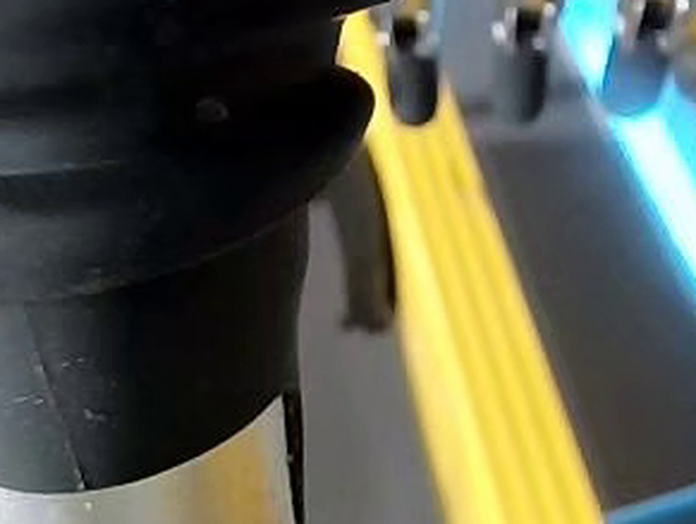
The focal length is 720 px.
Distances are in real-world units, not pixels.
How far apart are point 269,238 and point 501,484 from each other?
34.9 centimetres

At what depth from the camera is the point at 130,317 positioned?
67mm

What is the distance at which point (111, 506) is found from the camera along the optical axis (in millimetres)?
84

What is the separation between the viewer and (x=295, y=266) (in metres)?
0.077

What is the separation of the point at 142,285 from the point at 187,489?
30mm

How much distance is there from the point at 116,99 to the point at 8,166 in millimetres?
10

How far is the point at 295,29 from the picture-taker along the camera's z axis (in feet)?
0.200

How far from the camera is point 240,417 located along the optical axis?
0.082 metres

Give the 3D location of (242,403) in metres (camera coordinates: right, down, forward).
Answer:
(-0.011, 0.015, 0.081)

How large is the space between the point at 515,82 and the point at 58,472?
157mm

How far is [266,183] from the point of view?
0.063 metres

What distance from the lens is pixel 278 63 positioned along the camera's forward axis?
0.063 m

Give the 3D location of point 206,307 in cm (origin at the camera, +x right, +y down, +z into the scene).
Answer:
(-1.3, 0.4, 7.0)

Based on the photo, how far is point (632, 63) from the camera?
169mm

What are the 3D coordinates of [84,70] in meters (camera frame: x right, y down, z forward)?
(-0.018, -0.014, 0.052)

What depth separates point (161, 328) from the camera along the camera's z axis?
0.227ft

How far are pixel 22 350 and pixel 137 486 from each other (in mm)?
23
